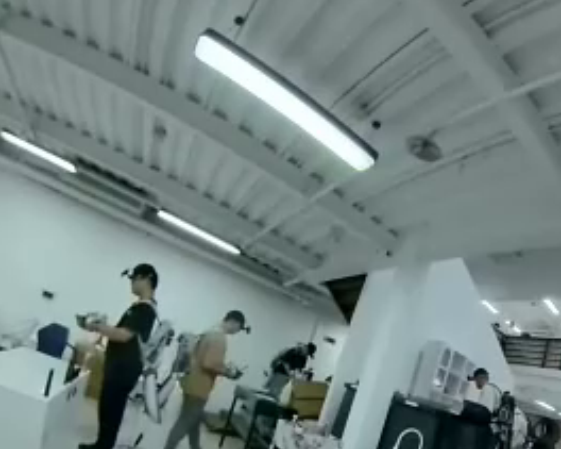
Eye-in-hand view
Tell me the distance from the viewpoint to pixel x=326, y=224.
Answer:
3.95 metres
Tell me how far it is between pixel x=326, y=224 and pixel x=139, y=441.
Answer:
3.20 metres
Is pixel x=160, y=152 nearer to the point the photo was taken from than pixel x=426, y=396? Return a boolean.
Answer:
false
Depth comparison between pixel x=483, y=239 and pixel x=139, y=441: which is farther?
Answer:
pixel x=139, y=441
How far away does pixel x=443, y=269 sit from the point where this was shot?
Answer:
4.25 metres
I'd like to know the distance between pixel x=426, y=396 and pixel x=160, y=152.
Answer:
4.27 metres
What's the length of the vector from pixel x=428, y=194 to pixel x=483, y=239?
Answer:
0.61 metres
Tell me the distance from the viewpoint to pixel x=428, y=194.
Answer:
2.59 metres
